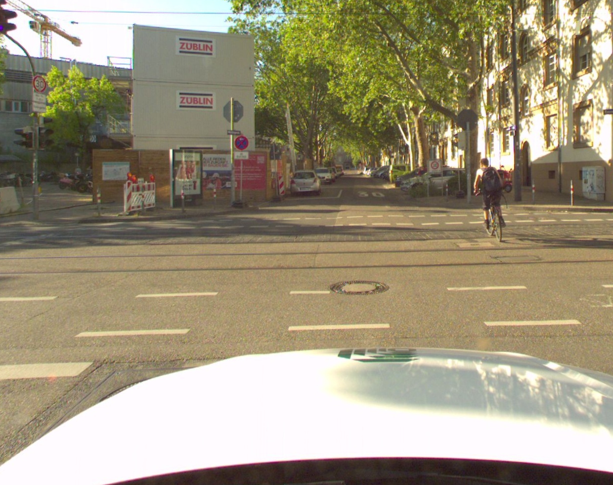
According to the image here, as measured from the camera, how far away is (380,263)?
7.95 m

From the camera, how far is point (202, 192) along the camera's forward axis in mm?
21079

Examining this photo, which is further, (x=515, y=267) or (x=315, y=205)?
(x=315, y=205)

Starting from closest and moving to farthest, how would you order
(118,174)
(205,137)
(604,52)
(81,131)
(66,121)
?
(604,52) < (118,174) < (205,137) < (81,131) < (66,121)

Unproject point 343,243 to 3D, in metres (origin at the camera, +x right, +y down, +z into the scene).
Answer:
(0.83, -0.01, 10.36)

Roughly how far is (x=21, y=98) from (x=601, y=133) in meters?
66.1

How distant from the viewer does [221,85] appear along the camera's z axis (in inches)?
1006

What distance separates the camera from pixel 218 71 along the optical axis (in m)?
25.4

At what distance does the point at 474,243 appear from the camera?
9.68 metres

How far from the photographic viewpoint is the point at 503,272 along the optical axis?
6.75m

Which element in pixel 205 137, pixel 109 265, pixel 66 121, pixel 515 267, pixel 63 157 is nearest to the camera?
pixel 515 267

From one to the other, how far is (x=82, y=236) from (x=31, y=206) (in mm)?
11986

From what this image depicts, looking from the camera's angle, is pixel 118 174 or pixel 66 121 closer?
pixel 118 174

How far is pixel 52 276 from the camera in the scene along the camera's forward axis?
25.9ft

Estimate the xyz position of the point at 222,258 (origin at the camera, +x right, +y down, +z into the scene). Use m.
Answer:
(-1.46, 0.23, 9.06)

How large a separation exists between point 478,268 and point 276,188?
59.5 feet

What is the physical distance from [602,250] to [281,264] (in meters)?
5.84

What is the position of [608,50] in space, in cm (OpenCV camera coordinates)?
(1201, -741, 1681)

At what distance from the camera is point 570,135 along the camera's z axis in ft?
67.6

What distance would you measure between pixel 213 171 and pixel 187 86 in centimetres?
485

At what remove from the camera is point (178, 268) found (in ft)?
26.6

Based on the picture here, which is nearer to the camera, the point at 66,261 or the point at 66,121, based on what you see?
the point at 66,261

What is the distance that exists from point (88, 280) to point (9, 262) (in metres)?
2.69
